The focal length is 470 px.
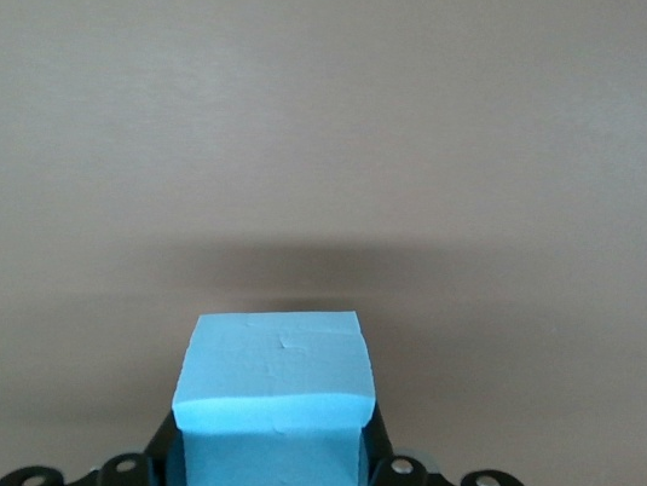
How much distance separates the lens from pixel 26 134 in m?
0.25

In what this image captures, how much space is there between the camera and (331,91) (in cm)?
26.9

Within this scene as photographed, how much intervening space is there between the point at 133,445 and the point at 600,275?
0.32 m

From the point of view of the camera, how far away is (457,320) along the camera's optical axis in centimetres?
30.2

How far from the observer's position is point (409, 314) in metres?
0.30

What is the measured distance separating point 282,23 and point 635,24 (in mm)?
213

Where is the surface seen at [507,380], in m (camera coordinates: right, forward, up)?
(0.122, 0.314, -0.091)

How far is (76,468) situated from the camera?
28.2cm

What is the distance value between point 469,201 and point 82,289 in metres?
0.24

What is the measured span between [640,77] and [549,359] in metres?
0.19

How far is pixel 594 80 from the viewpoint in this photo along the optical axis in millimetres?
290

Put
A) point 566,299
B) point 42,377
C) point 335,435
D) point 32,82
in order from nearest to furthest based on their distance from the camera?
1. point 335,435
2. point 32,82
3. point 42,377
4. point 566,299

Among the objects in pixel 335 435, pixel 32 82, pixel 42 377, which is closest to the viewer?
pixel 335 435

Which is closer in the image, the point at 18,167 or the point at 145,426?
the point at 18,167

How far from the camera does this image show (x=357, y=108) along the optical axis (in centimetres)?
27.2

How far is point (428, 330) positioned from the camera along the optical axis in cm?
30.1

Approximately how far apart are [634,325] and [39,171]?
38.6 centimetres

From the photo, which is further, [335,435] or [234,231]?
[234,231]

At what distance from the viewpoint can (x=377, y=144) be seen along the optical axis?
277mm

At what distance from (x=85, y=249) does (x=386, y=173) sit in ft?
0.59

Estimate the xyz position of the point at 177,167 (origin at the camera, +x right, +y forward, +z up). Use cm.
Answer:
(-8.3, 26.4, 4.3)

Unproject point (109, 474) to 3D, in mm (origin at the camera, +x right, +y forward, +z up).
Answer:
(-51, 109, -55)

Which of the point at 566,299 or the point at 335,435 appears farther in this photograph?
the point at 566,299
